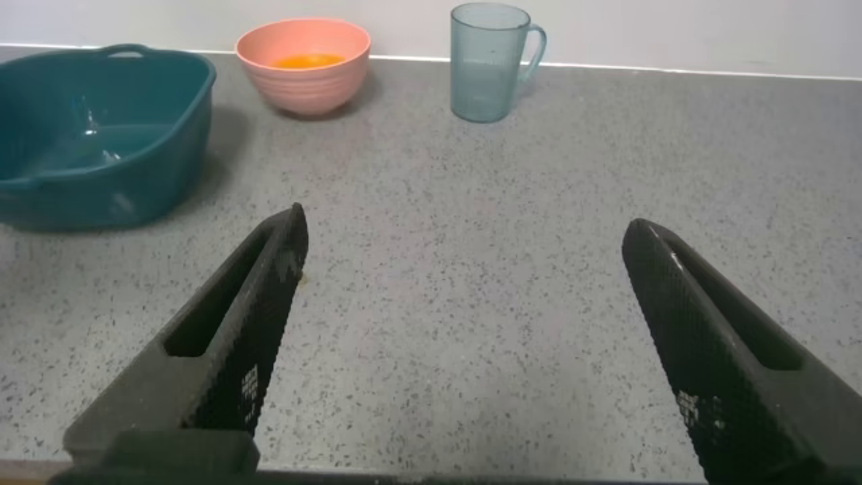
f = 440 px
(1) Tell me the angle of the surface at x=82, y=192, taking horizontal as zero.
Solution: Around 68 deg
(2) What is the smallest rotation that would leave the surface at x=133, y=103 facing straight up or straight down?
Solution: Around 67 deg
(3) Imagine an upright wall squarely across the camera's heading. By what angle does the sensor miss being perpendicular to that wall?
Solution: Around 45 deg
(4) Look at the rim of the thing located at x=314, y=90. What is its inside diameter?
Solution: Around 0.142 m
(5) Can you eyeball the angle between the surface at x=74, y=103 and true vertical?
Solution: Around 22 deg
